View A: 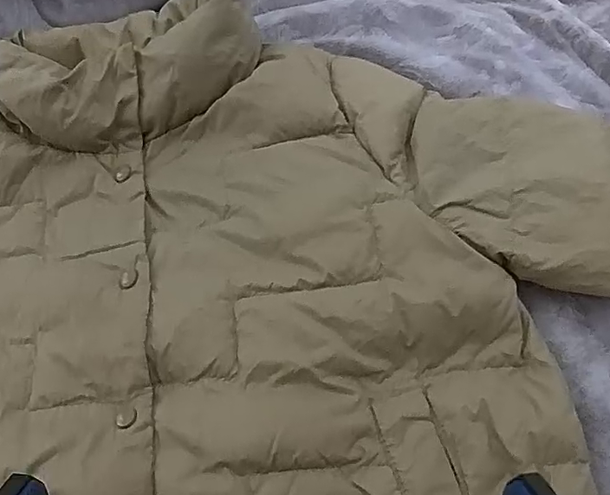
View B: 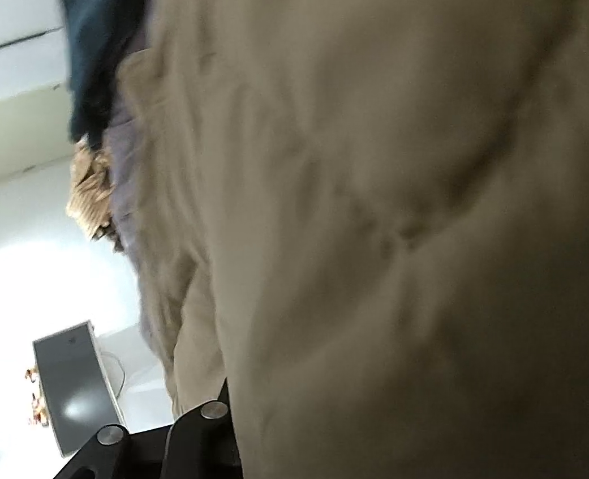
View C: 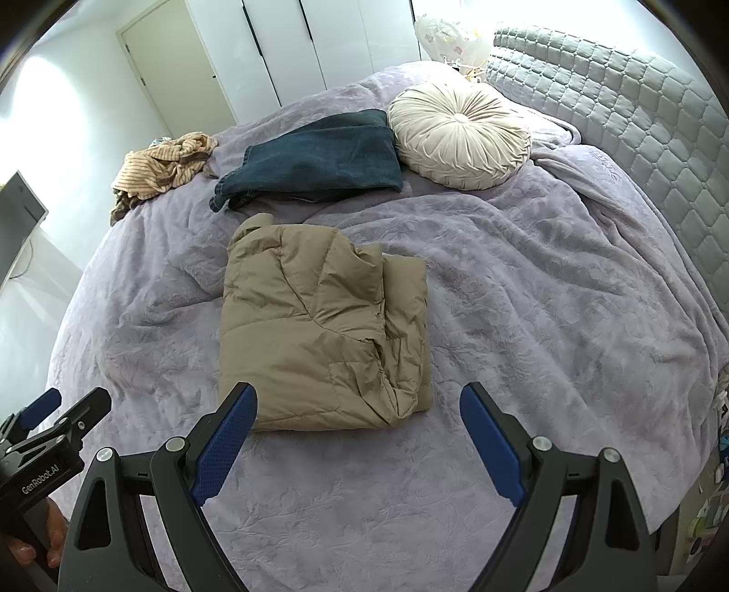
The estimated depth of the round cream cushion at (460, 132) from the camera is 0.49 m.
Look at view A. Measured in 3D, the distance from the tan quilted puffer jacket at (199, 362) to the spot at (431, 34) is 0.37 m.
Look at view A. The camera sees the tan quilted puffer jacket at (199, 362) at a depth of 0.32 m.
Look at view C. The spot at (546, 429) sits 0.28 m from the camera.
